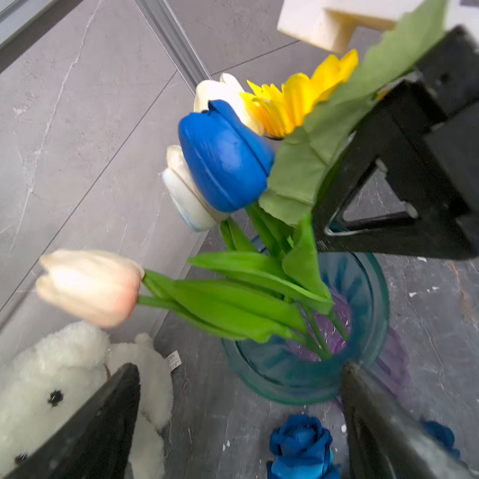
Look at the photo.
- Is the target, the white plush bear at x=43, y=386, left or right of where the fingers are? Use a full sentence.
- From the hand's current position, the white plush bear at x=43, y=386 is to the left.
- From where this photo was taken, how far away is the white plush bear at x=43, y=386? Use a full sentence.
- The depth at the white plush bear at x=43, y=386 is 28 cm.
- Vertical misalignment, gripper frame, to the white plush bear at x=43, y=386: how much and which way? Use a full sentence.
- Relative to where the jaws point in the wrist view, the white plush bear at x=43, y=386 is 17 cm down.
